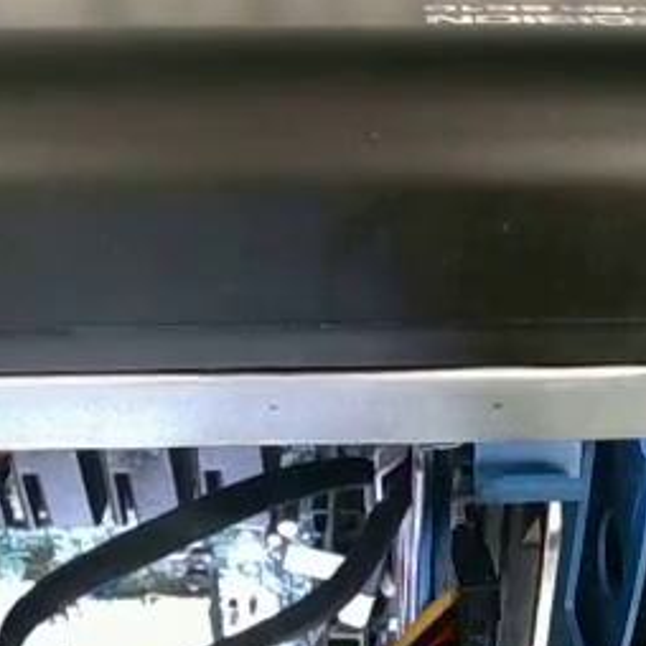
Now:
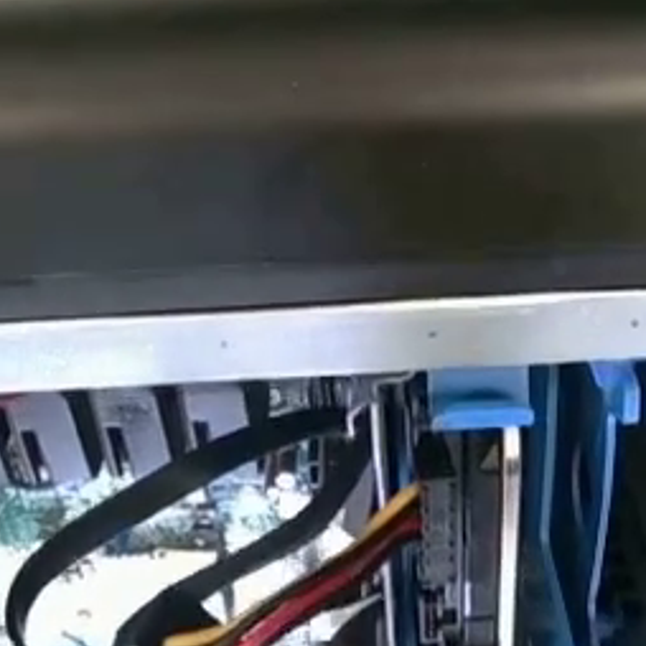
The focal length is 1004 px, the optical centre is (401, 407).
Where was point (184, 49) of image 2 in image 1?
[253, 92]
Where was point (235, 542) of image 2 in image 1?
[229, 590]
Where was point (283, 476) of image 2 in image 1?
[285, 524]
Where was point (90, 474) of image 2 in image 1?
[92, 519]
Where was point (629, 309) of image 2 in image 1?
out of view
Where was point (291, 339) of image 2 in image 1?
[345, 405]
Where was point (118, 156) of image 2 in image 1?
[174, 204]
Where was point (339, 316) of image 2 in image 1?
[398, 383]
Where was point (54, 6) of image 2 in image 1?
[112, 39]
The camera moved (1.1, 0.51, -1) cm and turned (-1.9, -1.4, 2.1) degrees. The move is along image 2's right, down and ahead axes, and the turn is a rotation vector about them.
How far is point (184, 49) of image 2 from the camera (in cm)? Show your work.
In image 1: (253, 92)
Lens distortion: small
Without the rotation = (253, 92) rotated by (1.9, 1.4, -2.1) degrees = (264, 61)
Disparity in x = 264 − 184 = 80 px
Pixels from centre = 264 − 401 = -137 px
Depth = (focal length × move right − pixels from centre × move ahead) ÷ disparity = (1004 × 1.1 − (-137) × (-1)) ÷ 80 = (1104.4 − 137) ÷ 80 = 967.4 ÷ 80 = 12.1 cm
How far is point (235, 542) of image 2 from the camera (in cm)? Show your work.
In image 1: (229, 590)
Lens distortion: small
Without the rotation = (229, 590) rotated by (1.9, 1.4, -2.1) degrees = (261, 561)
Disparity in x = 261 − 235 = 26 px
Pixels from centre = 261 − 401 = -140 px
Depth = (focal length × move right − pixels from centre × move ahead) ÷ disparity = (1004 × 1.1 − (-140) × (-1)) ÷ 26 = (1104.4 − 140) ÷ 26 = 964.4 ÷ 26 = 37.1 cm
